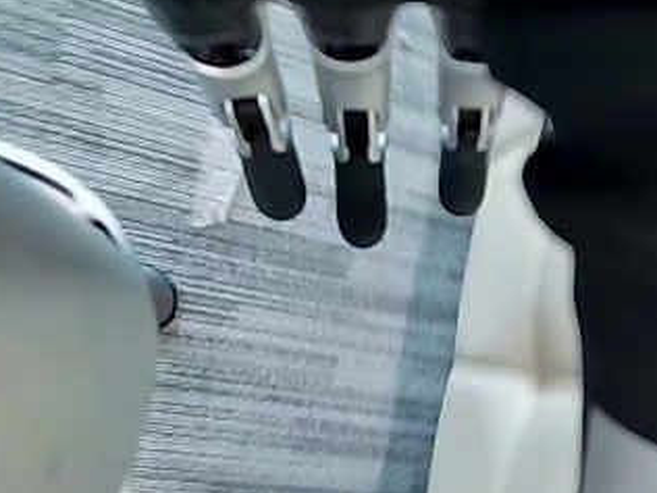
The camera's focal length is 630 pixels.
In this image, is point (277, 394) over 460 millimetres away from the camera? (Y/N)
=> Y
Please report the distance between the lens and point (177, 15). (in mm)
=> 117 millimetres
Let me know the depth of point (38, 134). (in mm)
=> 589 millimetres
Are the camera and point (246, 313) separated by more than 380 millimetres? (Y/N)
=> Y
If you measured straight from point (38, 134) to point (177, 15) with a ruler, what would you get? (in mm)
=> 520 millimetres
